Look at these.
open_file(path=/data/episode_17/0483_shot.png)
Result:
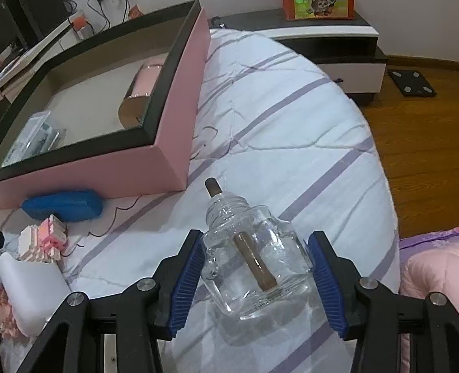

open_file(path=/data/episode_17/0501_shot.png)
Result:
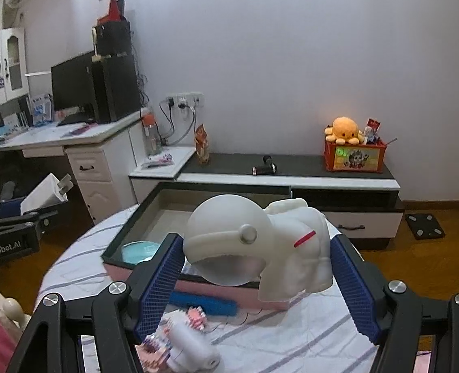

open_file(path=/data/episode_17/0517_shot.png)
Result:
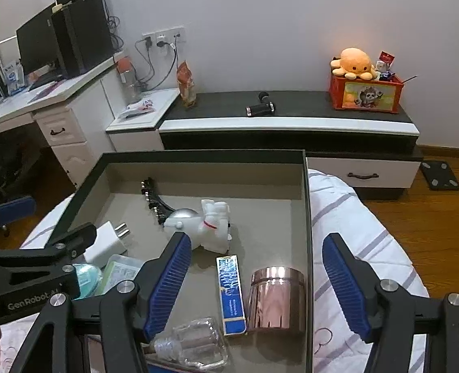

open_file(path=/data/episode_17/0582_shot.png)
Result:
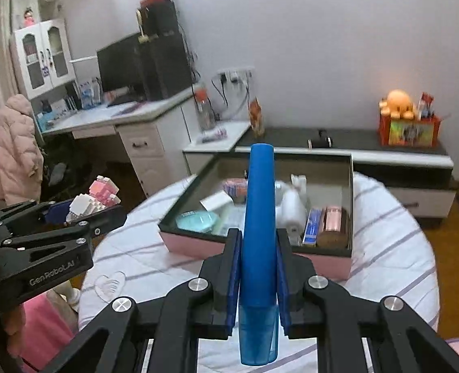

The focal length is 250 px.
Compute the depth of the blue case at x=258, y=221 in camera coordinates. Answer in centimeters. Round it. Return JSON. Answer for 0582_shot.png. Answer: {"answer_cm": 11}
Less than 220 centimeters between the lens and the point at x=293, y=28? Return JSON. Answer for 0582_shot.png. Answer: {"answer": true}
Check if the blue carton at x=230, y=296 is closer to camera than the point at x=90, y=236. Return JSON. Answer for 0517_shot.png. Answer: {"answer": false}
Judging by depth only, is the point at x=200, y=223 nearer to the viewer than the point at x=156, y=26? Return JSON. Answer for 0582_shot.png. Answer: {"answer": true}
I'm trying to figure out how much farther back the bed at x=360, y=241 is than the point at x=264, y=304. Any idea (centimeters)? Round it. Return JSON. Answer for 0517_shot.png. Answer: {"answer_cm": 6}
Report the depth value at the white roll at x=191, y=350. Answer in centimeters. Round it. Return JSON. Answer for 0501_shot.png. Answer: {"answer_cm": 22}
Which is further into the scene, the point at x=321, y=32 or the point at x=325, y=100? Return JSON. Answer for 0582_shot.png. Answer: {"answer": "point at x=325, y=100"}
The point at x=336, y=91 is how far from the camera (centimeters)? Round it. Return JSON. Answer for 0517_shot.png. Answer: {"answer_cm": 98}
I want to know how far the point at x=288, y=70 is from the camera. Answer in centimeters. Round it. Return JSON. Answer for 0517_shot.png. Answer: {"answer_cm": 113}
